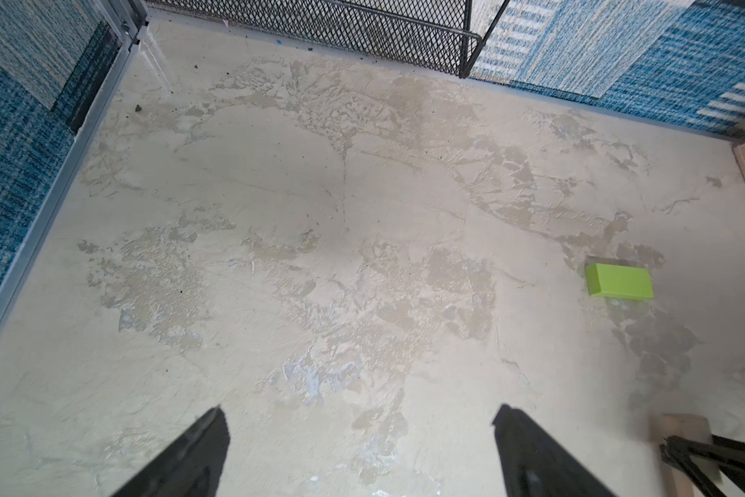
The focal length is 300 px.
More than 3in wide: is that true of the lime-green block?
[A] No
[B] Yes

A

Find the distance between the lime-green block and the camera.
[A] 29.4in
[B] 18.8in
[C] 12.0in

C

